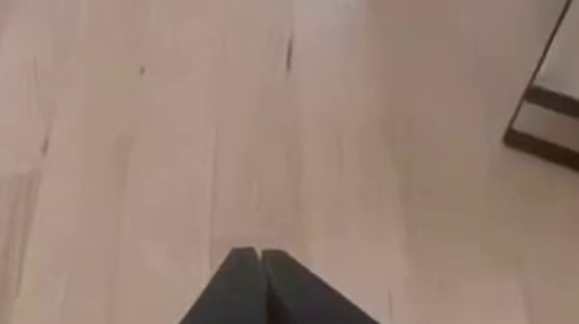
Question: Need depth of the surface at [548, 103] from the camera. Reply in plain English.
Answer: About 0.311 m.

Question: How much distance lies between the surface at [399, 107] and the surface at [548, 103], point to point? Reply in plain English.
Answer: Roughly 0.077 m.

Question: Tell me how far into the scene the surface at [457, 284] sits, measured from the camera. Reply in plain English.
Answer: 0.300 m, roughly.

Question: Does the surface at [399, 107] fall at a range of less than 0.22 m from the camera?
Answer: no

Question: Find the depth of the surface at [476, 266]. Reply in plain English.
Answer: I'd say 0.305 m.

Question: Depth-wise, the surface at [434, 239] or the surface at [251, 78]: which comes first? Reply in plain English.
Answer: the surface at [434, 239]

Question: i need the depth for the surface at [443, 22]
Reply in plain English.
Answer: Close to 0.398 m.

Question: Taking depth into account, what's the distance between the surface at [476, 266] and the surface at [457, 284]? Reply in plain English.
Answer: My estimate is 0.013 m.

